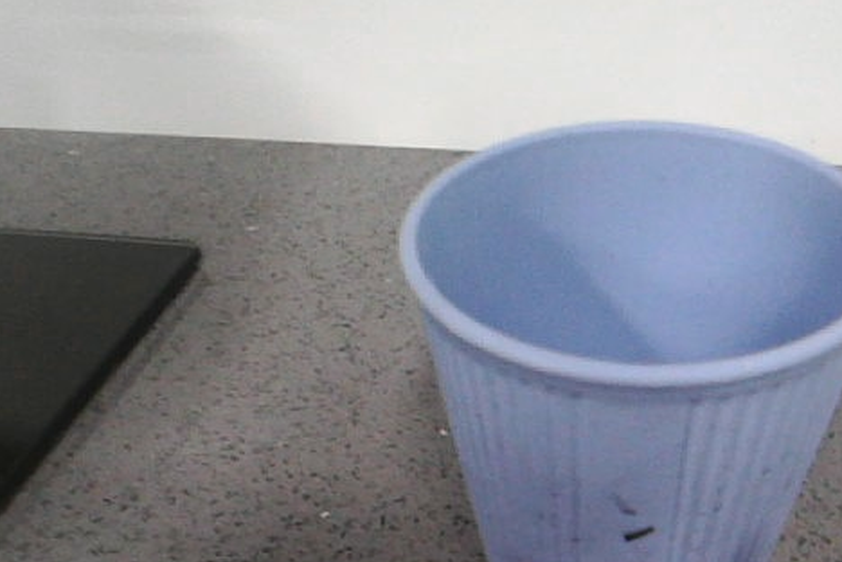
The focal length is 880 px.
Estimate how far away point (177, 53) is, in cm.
40.5
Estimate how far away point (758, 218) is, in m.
0.173
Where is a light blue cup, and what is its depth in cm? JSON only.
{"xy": [650, 296], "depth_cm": 18.7}
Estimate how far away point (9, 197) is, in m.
0.391
